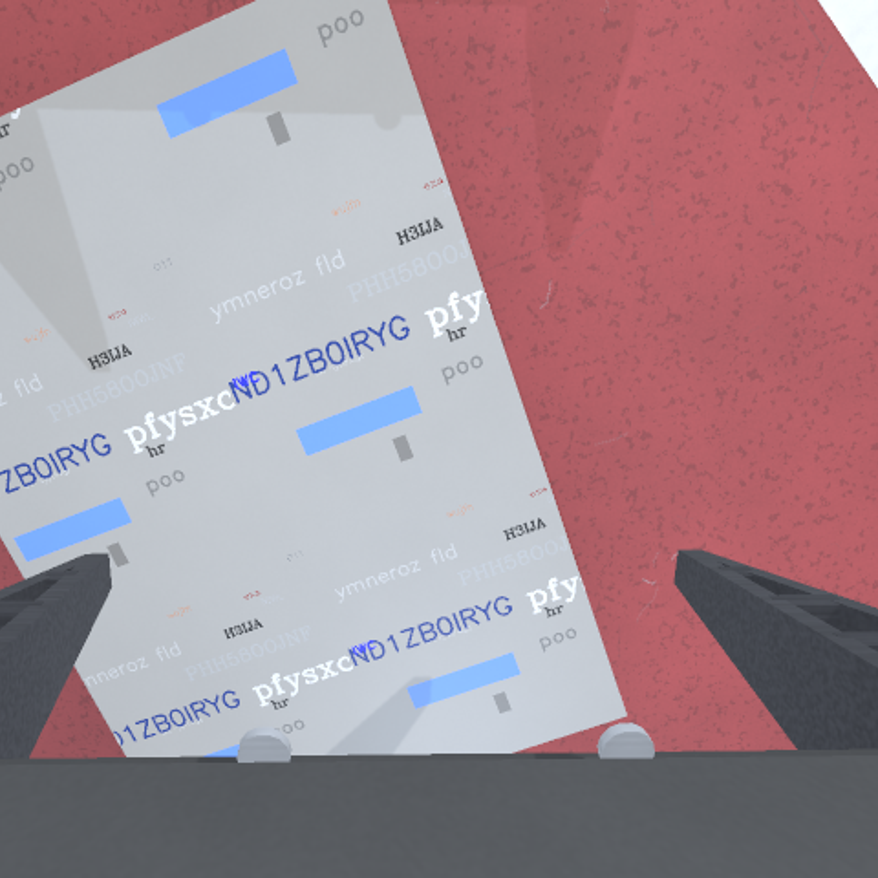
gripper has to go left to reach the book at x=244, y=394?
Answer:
yes
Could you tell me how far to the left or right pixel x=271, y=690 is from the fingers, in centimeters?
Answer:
left 2.6 centimeters
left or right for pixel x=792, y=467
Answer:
right
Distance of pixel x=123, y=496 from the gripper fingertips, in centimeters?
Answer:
6.8 centimeters
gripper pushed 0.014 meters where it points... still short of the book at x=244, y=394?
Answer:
yes
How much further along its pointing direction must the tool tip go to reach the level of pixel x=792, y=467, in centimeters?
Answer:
6.1 centimeters
